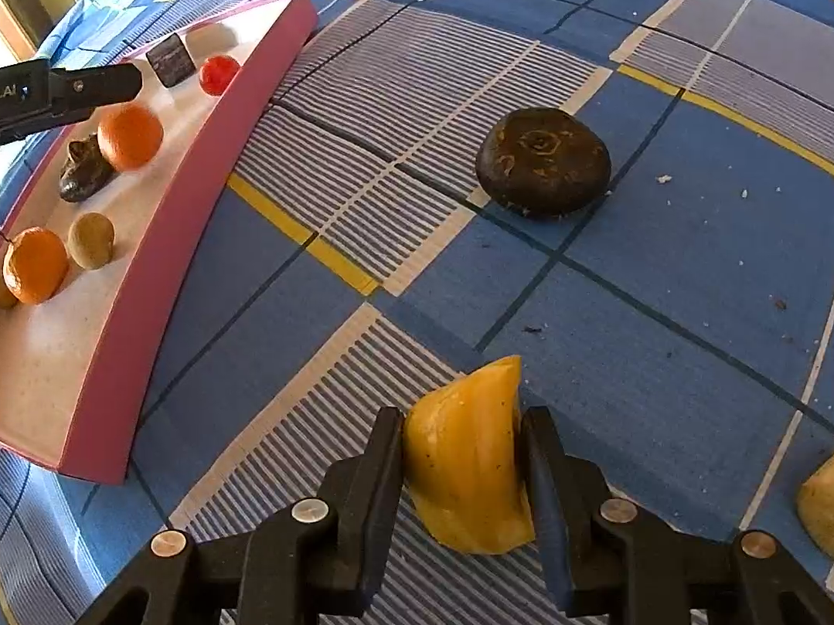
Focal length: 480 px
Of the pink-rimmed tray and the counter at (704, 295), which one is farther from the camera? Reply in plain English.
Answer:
I'd go with the pink-rimmed tray.
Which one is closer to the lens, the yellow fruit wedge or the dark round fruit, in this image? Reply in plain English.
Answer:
The nearer one is the yellow fruit wedge.
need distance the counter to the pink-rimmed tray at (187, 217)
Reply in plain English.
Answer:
Approximately 197 mm.
